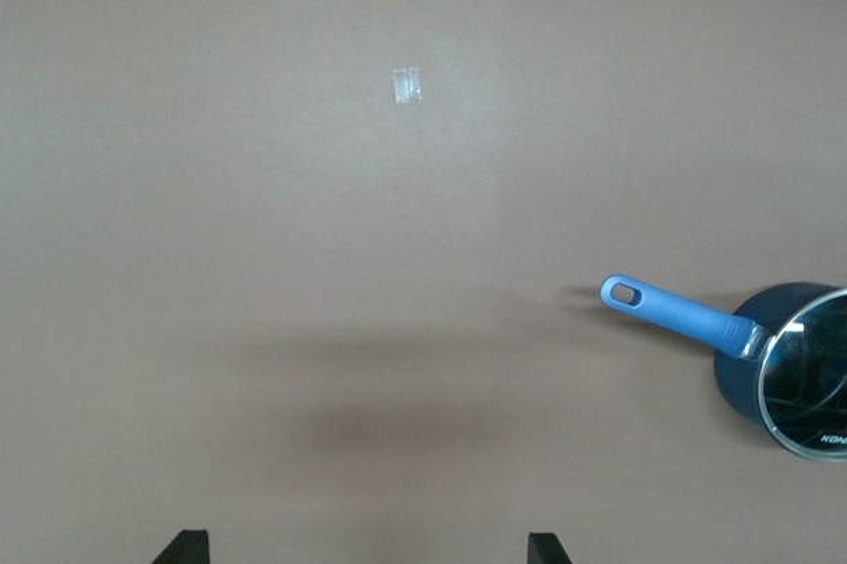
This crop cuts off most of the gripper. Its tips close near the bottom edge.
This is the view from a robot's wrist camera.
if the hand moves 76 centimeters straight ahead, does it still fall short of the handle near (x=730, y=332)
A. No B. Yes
A. No
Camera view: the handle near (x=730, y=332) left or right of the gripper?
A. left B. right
B. right
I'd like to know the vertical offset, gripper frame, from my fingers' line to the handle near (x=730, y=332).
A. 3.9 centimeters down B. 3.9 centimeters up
B. 3.9 centimeters up
